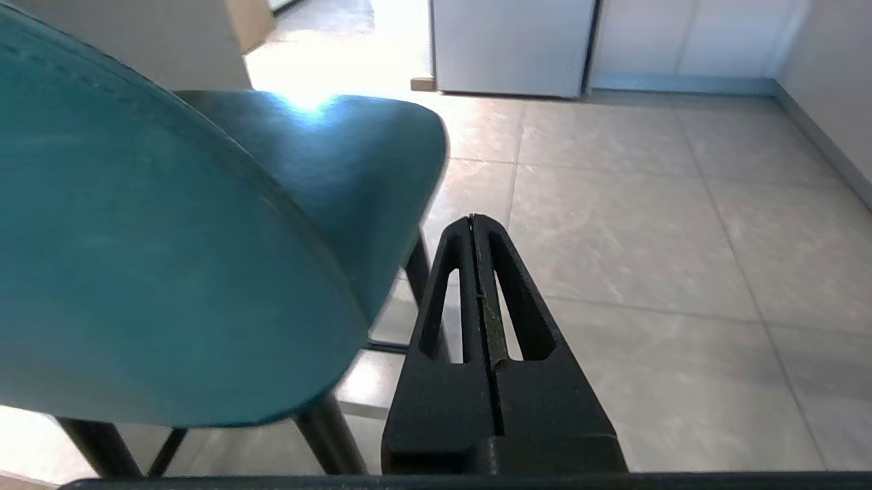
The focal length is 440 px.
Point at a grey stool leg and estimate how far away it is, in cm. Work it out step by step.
Position in the image: (322, 424)
Edges: (312, 450), (350, 432)
Size in pixels = √((350 - 312)² + (450 - 432)²) = 42 px
True size ≈ 3.7 cm
Depth = focal length × true size / size in pixels = 440 × 3.7 / 42 = 38.8 cm
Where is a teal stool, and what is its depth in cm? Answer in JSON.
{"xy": [210, 237], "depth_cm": 17.4}
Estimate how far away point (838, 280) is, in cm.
106.0
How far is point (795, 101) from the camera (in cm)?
157.5
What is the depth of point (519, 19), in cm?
167.6
